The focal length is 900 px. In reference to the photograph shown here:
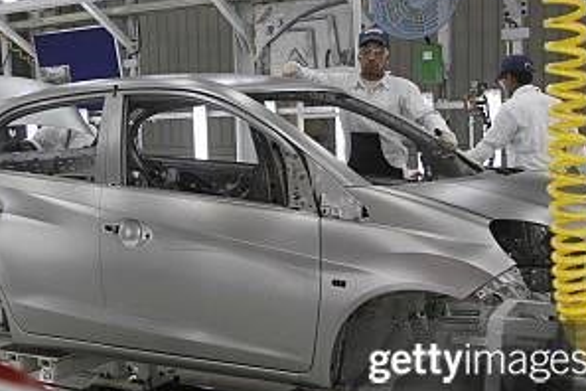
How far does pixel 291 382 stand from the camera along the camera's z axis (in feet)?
13.3

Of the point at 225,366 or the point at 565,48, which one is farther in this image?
the point at 225,366

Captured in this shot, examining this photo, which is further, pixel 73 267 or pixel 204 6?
pixel 204 6

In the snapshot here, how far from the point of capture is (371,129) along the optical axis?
4.98 metres

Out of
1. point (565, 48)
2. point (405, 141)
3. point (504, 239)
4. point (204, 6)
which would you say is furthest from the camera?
point (204, 6)

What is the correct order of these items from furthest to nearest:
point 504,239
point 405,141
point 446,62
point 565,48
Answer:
point 446,62 → point 405,141 → point 504,239 → point 565,48

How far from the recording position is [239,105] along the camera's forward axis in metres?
4.19

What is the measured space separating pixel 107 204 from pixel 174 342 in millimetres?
743

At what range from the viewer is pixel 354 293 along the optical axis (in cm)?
388

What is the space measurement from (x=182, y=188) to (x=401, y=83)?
6.66 ft

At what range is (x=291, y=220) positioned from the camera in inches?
157

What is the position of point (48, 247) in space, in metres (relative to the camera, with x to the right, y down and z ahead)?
(-1.23, 0.26, 4.48)

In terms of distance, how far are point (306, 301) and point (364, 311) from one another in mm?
276

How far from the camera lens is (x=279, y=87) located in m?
4.51

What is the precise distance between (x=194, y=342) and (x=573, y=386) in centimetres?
218

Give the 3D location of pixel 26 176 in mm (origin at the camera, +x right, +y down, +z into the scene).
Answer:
(-1371, -97, 4596)

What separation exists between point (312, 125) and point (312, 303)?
13.7 ft

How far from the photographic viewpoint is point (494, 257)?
3759 millimetres

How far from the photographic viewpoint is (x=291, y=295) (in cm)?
397

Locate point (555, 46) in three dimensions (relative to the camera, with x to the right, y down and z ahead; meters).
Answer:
(0.68, -0.38, 2.42)

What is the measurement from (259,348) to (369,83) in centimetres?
258

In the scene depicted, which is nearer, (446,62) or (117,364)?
(117,364)

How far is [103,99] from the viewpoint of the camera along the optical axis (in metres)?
4.48
